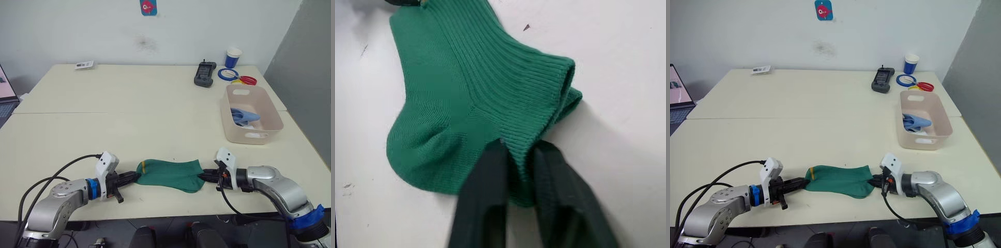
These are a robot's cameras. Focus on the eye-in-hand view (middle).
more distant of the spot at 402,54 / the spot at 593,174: spot at 402,54
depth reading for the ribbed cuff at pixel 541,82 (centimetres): 9.5
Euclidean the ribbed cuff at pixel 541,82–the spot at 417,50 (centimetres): 10.9
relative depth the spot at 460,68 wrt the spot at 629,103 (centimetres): 3.5
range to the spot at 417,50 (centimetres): 15.5
